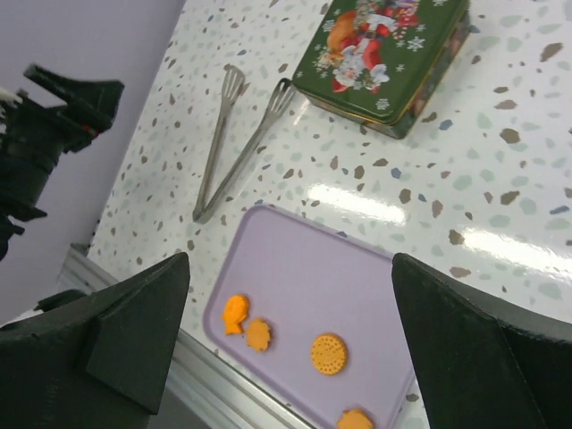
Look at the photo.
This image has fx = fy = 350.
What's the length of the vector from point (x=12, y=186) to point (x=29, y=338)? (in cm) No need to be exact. 43
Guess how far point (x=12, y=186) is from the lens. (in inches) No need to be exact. 16
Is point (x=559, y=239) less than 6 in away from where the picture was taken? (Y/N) N
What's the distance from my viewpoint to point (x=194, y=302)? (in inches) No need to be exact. 23
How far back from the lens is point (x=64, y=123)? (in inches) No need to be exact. 17
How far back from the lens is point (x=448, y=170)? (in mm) 413
